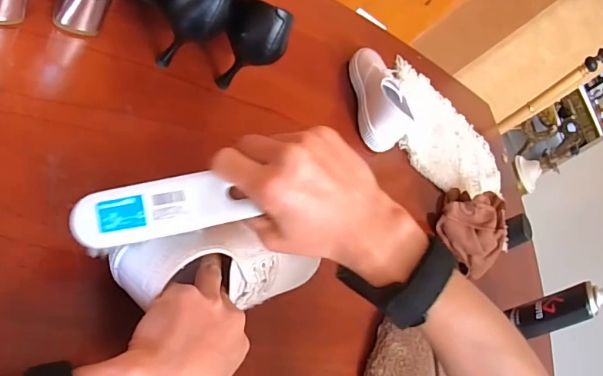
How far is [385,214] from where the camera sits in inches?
11.44

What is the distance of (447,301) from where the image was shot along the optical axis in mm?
276

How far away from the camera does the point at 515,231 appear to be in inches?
30.98

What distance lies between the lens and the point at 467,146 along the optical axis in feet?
2.733

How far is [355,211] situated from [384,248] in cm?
2.9

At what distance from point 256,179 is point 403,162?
16.63 inches

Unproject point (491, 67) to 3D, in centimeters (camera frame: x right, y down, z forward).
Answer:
(82.7, -49.2, 182.7)

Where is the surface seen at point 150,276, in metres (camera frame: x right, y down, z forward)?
(-0.094, 0.056, 0.282)

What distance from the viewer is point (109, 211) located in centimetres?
26.9

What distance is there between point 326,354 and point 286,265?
0.101 meters

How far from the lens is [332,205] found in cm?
27.9

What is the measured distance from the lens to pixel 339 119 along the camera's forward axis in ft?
1.952

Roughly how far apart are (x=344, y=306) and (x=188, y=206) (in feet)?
0.688

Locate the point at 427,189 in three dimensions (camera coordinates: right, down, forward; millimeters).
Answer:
(187, 1, 679)

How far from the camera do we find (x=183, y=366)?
22.8cm

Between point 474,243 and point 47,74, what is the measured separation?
56.7 cm

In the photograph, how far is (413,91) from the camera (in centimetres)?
76.8
